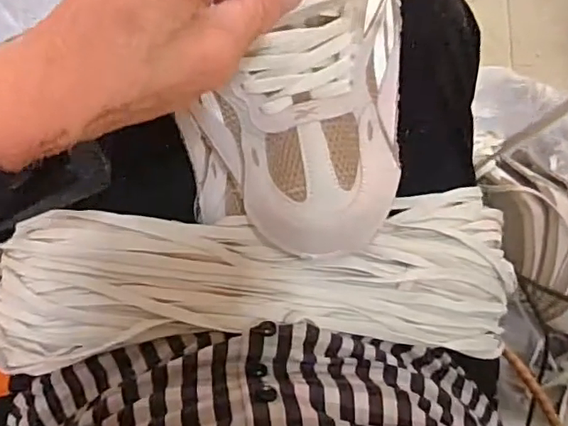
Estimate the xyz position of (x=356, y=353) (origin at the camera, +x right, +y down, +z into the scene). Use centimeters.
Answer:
(4.6, 8.9, 35.6)

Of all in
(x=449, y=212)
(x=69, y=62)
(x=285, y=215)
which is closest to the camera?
(x=69, y=62)

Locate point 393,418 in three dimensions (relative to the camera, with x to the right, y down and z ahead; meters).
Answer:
(0.062, 0.117, 0.318)

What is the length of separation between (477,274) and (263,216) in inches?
6.78

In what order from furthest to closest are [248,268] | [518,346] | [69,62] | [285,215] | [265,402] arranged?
[518,346] > [248,268] > [285,215] > [265,402] > [69,62]

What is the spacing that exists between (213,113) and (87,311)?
15.4 centimetres

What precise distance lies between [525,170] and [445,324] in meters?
0.328

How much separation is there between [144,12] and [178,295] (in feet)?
0.693

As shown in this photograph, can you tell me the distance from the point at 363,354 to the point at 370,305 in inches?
1.37

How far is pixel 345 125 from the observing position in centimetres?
33.0

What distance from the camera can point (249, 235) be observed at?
1.230ft

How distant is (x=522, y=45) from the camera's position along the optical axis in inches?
36.66

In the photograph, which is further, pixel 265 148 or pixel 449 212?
pixel 449 212

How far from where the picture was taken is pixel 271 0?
22.9 cm

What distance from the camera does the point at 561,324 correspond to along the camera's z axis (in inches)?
24.36

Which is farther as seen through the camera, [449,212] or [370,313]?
[449,212]

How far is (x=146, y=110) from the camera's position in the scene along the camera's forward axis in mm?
211

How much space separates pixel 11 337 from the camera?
399 millimetres

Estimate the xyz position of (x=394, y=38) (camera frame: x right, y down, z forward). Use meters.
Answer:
(0.071, -0.112, 0.359)

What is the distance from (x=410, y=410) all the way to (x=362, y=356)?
46 millimetres

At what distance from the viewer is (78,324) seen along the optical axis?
377 millimetres

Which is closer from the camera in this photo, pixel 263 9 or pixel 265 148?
pixel 263 9

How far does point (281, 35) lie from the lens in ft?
1.016
